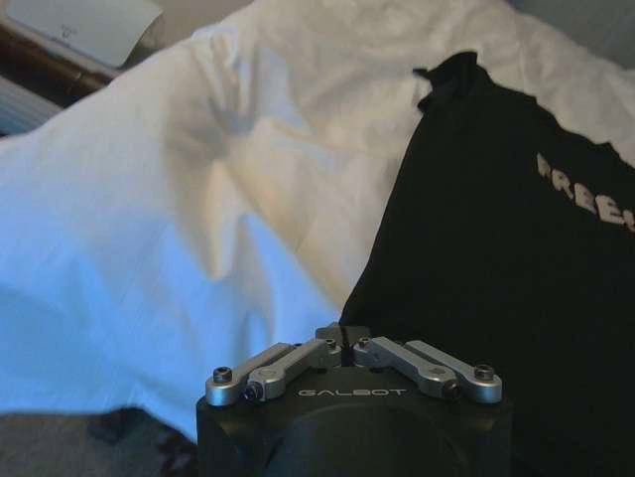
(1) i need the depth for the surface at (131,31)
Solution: approx. 66.0cm
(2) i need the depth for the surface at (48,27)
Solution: approx. 62.8cm
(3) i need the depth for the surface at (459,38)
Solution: approx. 83.4cm
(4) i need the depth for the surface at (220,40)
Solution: approx. 41.8cm
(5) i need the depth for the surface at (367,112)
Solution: approx. 48.3cm
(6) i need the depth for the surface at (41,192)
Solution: approx. 24.3cm
